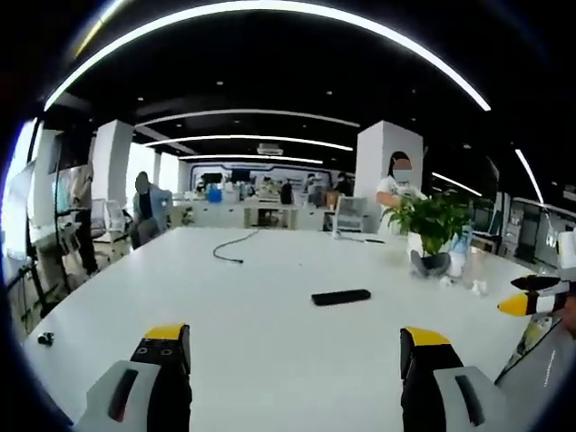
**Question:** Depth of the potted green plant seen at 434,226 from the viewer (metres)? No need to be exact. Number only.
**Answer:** 0.6

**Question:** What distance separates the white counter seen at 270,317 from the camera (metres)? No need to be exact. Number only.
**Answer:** 0.3

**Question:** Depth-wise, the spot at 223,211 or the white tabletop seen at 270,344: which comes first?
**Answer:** white tabletop seen at 270,344

